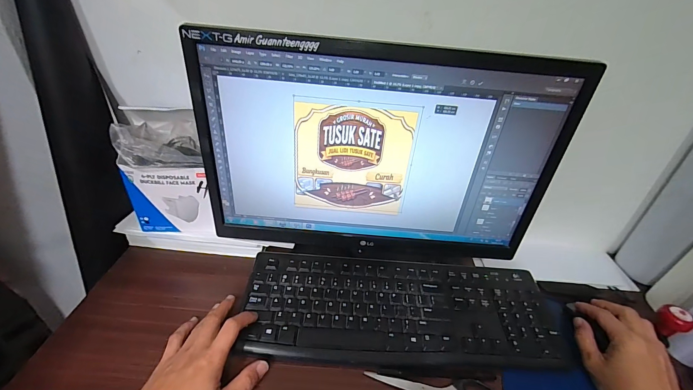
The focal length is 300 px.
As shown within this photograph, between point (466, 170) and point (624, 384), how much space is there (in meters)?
0.302

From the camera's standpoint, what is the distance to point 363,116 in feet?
1.128

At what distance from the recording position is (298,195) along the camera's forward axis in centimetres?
40.2

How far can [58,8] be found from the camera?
376mm

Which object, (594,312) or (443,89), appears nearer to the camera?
(443,89)

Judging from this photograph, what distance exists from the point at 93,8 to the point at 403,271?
562mm

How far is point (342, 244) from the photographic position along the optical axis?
0.532 m

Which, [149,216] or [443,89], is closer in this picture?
[443,89]

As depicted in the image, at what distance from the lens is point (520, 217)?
41.0 centimetres

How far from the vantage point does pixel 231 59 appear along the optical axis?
315 mm

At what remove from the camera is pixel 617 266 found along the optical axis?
56.9cm

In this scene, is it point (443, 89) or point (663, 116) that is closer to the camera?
point (443, 89)

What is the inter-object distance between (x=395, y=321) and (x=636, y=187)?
1.625 feet

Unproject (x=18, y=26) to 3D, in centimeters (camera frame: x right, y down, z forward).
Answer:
(-40.4, -20.7, 36.9)

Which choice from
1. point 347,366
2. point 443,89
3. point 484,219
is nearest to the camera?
point 443,89

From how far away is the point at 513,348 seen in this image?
1.290 ft

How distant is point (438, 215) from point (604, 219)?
425mm

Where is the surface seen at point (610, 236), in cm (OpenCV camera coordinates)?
(51.3, 8.0, 58.1)

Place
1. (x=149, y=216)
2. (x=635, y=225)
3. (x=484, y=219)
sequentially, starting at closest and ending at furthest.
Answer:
(x=484, y=219) → (x=149, y=216) → (x=635, y=225)

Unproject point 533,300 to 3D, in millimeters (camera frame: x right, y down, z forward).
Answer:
(280, 157, 447)

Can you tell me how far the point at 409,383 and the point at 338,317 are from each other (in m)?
0.115

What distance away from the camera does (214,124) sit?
35.5cm

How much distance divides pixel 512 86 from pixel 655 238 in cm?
43.6
